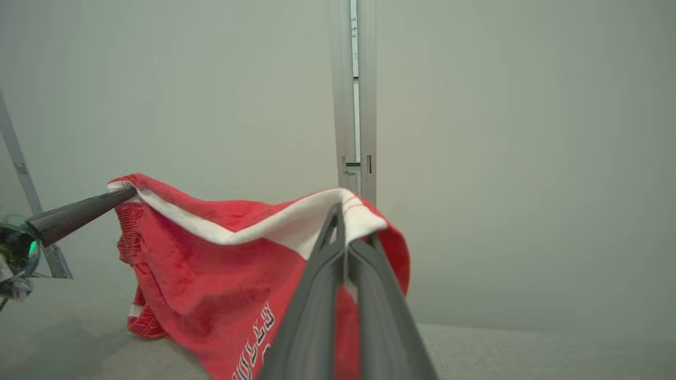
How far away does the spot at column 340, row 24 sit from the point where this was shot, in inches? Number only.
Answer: 13.7
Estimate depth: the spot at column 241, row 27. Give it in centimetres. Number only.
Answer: 38.3
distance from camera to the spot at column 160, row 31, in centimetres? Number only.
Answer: 41.6
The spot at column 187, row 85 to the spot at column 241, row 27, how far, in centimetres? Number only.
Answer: 14.7
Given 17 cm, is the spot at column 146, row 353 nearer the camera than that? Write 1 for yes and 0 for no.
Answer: 0
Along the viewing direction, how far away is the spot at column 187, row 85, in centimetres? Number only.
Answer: 44.7
